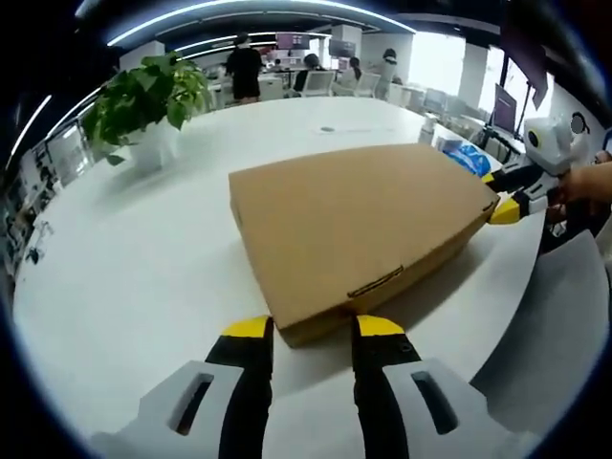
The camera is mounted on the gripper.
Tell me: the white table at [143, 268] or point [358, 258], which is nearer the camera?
That would be point [358, 258].
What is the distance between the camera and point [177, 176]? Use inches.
The depth is 14.2 inches.
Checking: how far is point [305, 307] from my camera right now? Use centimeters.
Depth: 9.4 centimeters.
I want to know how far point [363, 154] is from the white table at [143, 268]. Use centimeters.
Straight line: 31.8 centimeters.
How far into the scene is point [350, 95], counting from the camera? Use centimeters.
That's 259.9 centimeters.
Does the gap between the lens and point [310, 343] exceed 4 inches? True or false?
true
